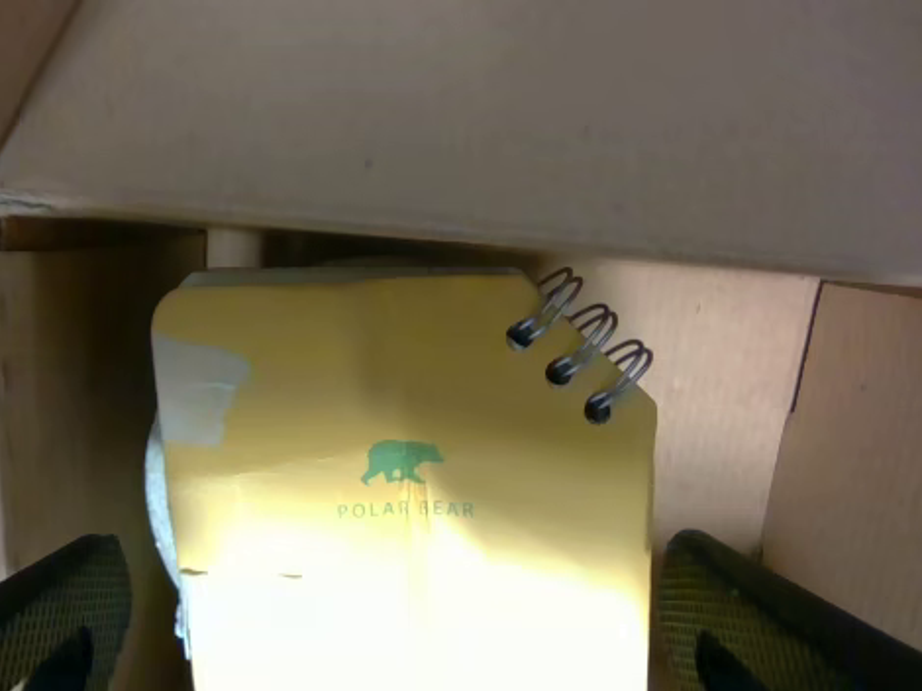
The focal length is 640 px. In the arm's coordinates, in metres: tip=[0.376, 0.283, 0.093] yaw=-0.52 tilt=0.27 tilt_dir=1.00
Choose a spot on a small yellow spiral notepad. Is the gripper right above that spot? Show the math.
Small yellow spiral notepad: pixel (410, 507)
Going straight down, the gripper lands at: (388, 557)
Offset right in the picture ≈ 0.003 m
Offset up in the picture ≈ 0.009 m
Picture right, in the arm's axes = (cos(yaw), sin(yaw)) = (cos(-0.52), sin(-0.52)) = (0.868, -0.497)
Picture up, in the arm's axes = (-sin(yaw), cos(yaw)) = (0.497, 0.868)
Move = offset right × picture right + offset up × picture up = 0.003 × (0.868, -0.497) + 0.009 × (0.497, 0.868) = (0.007, 0.006) m
Target = tip + move = (0.376, 0.283) + (0.007, 0.006) = (0.383, 0.289) m
Distance to move = √(0.007² + 0.006²) = 0.009 m
Lined up (within 0.02 m)? 0.009 < 0.02, so yes
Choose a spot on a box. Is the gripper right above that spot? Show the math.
Box: pixel (785, 144)
Going straight down, the gripper lands at: (388, 557)
Offset right in the picture ≈ 0.063 m
Offset up in the picture ≈ 0.067 m
Picture right, in the arm's axes = (cos(yaw), sin(yaw)) = (cos(-0.52), sin(-0.52)) = (0.868, -0.497)
Picture up, in the arm's axes = (-sin(yaw), cos(yaw)) = (0.497, 0.868)
Move = offset right × picture right + offset up × picture up = 0.063 × (0.868, -0.497) + 0.067 × (0.497, 0.868) = (0.088, 0.027) m
Target = tip + move = (0.376, 0.283) + (0.088, 0.027) = (0.464, 0.310) m
Distance to move = √(0.088² + 0.027²) = 0.092 m
Lined up (within 0.02 m)? 0.092 ≥ 0.02, so no
